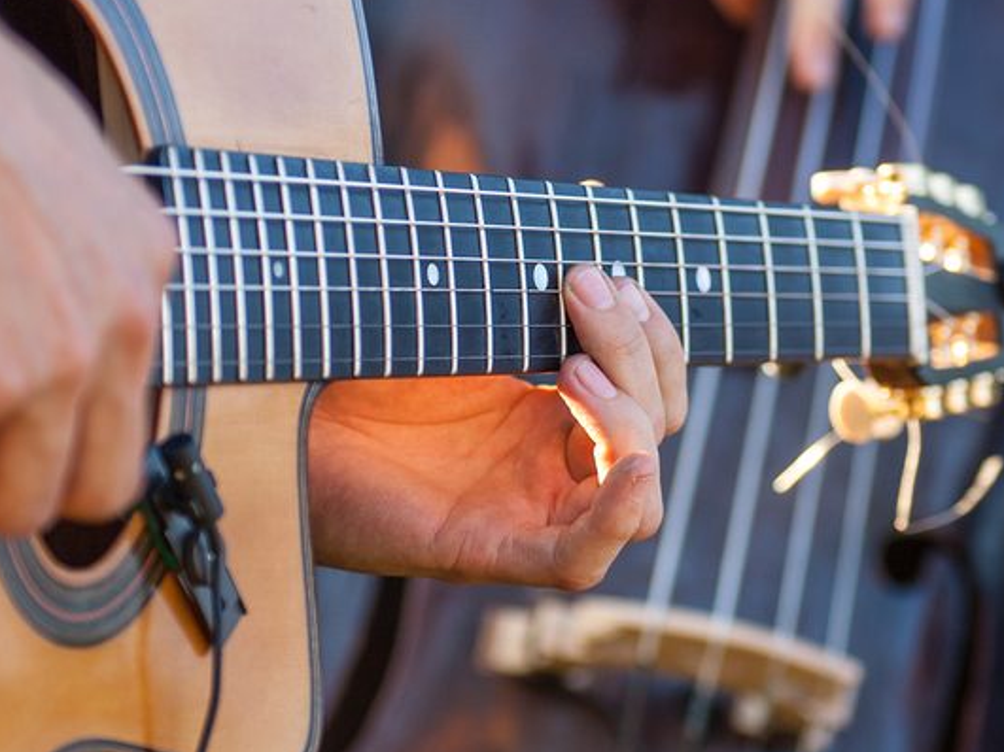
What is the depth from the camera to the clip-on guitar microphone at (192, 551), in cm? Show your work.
Edges: (155, 444), (227, 640)
Real span across the line of sight: about 5.2 cm
Span in pixels = sqrt((227 - 155)^2 + (640 - 444)^2) = 209 px
Focal length: about 4780 px
Distance = focal length * real span / span in pixels = 4780 * 5.2 / 209 = 118.9 cm
